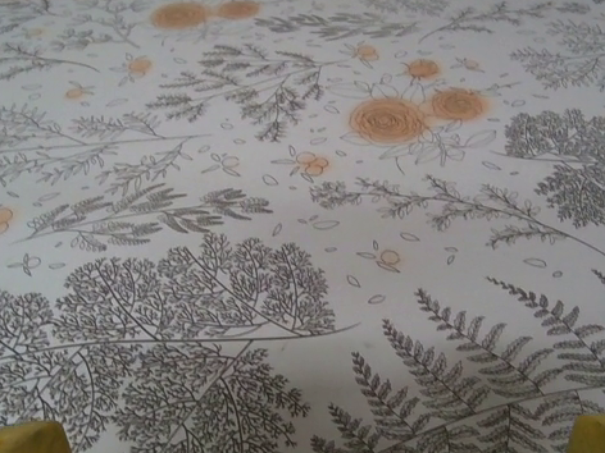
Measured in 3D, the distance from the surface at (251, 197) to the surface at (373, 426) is 11.7cm.
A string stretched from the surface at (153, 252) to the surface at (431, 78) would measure 18.8cm.
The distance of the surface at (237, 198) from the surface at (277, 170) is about 2.6cm.
